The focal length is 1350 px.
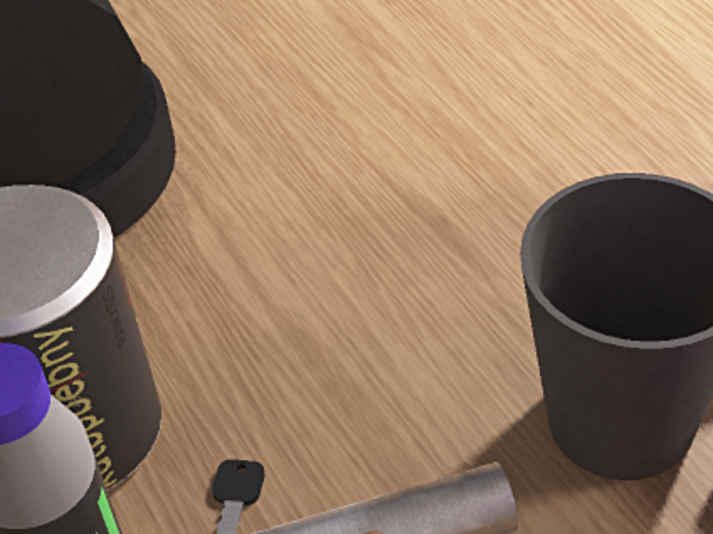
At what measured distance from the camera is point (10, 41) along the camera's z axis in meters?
0.557

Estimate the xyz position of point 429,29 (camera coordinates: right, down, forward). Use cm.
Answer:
(4.0, -13.1, 73.9)

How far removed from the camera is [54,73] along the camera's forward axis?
0.576 m

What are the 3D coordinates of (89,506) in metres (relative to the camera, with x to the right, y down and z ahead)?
(-0.089, 0.080, 0.465)

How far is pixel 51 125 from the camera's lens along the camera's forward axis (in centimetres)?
59.3

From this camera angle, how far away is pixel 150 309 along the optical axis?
2.012 ft

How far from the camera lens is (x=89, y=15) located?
0.564 meters

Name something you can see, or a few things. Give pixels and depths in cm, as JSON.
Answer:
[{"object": "key", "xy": [236, 494], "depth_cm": 54.0}, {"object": "can", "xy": [44, 304], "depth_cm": 47.0}]

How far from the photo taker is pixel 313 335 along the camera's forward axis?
0.596 metres

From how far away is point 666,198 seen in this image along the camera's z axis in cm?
51.1

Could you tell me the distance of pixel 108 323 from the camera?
0.495 m
